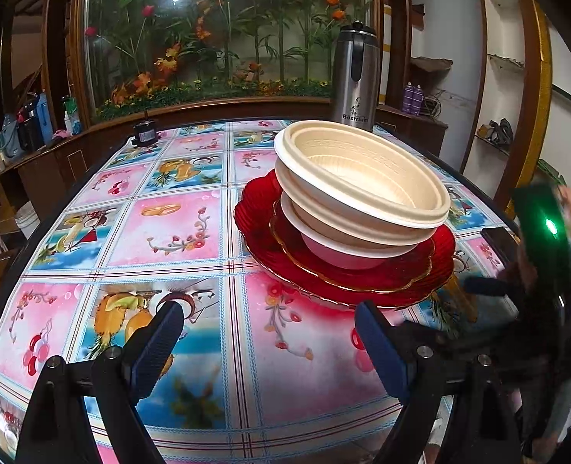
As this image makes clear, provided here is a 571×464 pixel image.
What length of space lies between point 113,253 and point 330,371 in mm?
242

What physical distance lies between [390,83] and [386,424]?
1.852m

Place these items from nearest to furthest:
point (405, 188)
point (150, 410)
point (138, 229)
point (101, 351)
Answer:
point (150, 410) < point (101, 351) < point (405, 188) < point (138, 229)

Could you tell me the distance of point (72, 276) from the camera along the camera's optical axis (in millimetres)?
176

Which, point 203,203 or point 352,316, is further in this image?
point 203,203

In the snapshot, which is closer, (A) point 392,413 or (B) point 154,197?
(A) point 392,413

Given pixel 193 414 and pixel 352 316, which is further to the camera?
pixel 352 316

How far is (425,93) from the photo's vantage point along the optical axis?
1308 mm

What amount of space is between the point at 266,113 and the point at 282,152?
1.235m

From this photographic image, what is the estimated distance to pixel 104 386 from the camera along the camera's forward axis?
0.145ft

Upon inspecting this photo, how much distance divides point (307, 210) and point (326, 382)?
11.4 centimetres

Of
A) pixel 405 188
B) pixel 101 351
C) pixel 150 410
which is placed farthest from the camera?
pixel 405 188

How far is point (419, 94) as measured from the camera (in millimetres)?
1178

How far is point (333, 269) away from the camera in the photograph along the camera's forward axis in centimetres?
18.4

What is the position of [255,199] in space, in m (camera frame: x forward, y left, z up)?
(0.219, 0.028, 0.030)

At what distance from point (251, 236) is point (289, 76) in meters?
1.380

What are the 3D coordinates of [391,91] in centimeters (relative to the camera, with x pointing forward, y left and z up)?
(136.2, -77.7, 100.2)

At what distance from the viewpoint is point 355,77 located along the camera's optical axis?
452mm

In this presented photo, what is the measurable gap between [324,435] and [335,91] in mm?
656

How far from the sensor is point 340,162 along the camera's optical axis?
0.234 metres

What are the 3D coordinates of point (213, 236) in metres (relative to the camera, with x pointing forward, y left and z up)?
(0.241, 0.075, -0.004)

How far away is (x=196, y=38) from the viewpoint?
0.898m

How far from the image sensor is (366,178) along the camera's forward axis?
0.235 metres
